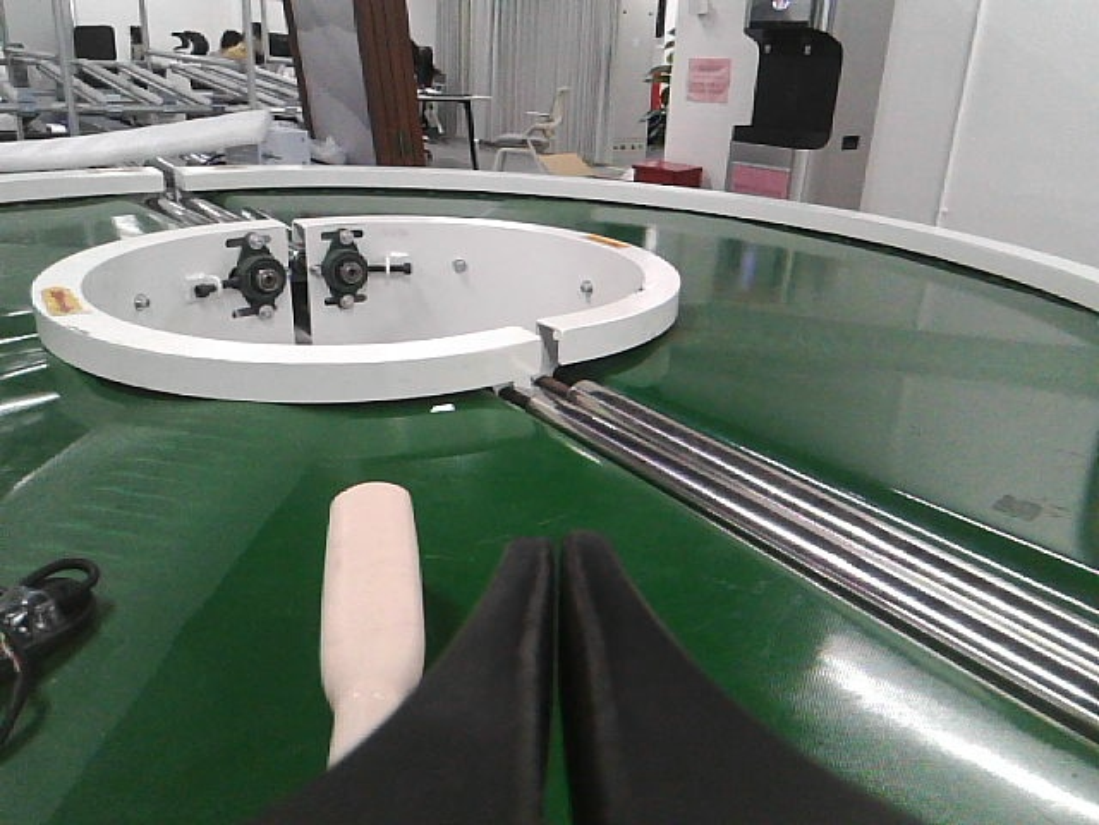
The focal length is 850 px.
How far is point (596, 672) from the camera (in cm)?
8.3
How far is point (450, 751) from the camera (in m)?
0.067
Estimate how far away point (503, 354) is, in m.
0.684
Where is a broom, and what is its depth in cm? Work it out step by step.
Pixel: (375, 604)
Edges: (321, 623), (423, 623)
Apparent size = 423 - 321 = 102 px
Physical size ≈ 3.9 cm
Depth = focal length · physical size / apparent size = 850 · 3.9 / 102 = 32.5 cm
